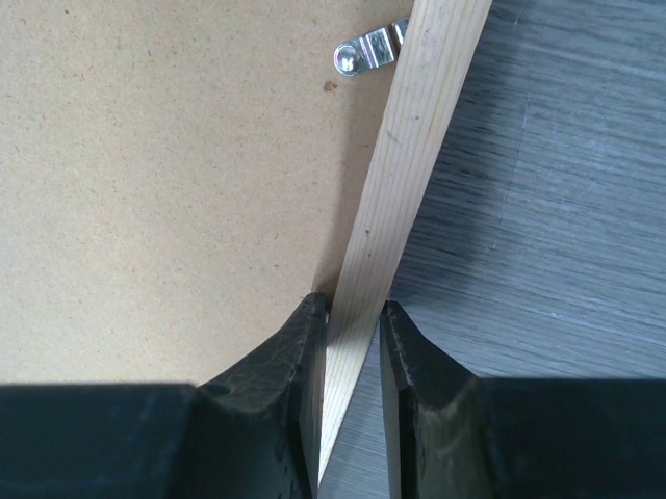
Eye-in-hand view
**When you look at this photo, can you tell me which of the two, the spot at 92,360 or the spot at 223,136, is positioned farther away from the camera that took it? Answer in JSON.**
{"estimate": "spot at 92,360"}

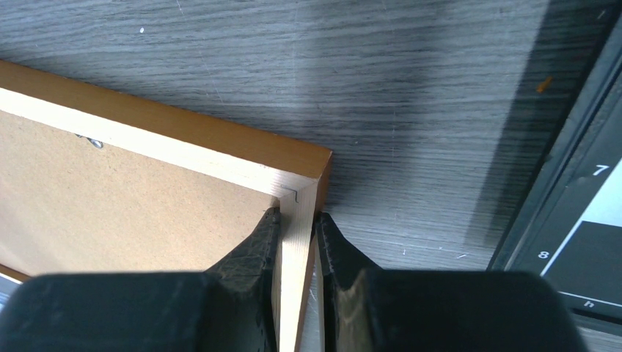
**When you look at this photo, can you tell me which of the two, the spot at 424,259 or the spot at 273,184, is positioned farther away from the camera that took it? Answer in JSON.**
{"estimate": "spot at 424,259"}

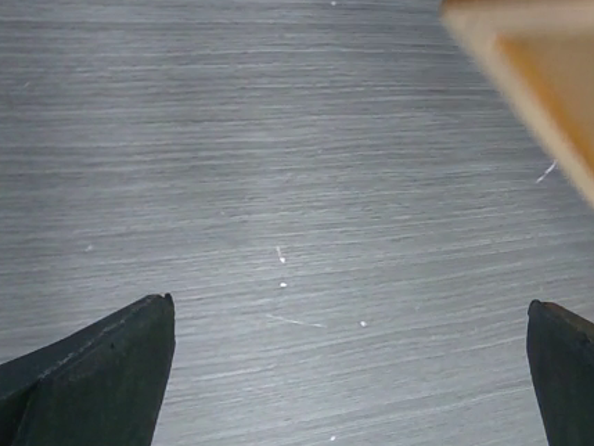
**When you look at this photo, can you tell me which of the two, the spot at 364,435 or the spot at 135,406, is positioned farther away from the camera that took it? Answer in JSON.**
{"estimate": "spot at 364,435"}

